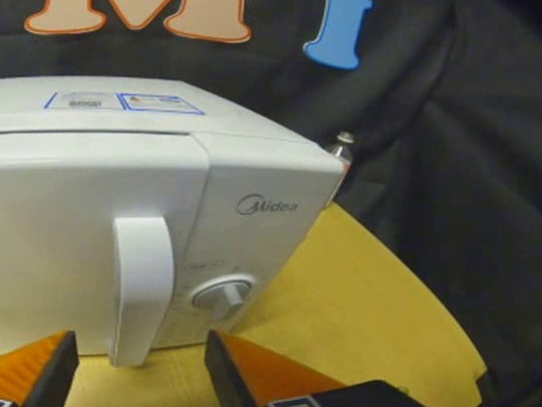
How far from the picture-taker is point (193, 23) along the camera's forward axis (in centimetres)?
45.0

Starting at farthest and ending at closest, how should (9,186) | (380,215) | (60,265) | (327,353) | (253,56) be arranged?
1. (380,215)
2. (253,56)
3. (327,353)
4. (60,265)
5. (9,186)

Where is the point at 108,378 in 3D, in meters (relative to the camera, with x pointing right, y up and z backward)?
(-0.125, -0.174, -0.212)

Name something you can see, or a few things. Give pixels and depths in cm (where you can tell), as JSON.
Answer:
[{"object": "round dial", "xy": [223, 295]}, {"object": "vertical handle", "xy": [142, 288]}, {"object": "white microwave oven", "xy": [24, 218], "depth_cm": 10.8}]

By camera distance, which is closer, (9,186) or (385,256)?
(9,186)

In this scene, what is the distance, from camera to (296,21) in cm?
53.3

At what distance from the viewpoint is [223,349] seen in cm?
12.0

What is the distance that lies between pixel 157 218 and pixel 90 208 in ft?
0.104

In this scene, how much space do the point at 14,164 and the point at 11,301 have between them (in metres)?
0.113

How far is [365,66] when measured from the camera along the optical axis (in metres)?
0.588

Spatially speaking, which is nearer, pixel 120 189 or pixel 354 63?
pixel 120 189

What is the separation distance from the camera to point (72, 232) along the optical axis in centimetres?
12.6

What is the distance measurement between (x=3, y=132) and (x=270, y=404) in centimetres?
16.3

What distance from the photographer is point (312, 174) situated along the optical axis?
17.6 centimetres

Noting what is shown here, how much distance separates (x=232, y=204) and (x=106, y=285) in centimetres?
9.1

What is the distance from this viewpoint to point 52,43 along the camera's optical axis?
348 mm

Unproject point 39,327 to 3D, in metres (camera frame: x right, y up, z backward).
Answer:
(-0.150, -0.099, -0.161)

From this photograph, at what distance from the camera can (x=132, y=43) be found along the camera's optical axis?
0.419 m
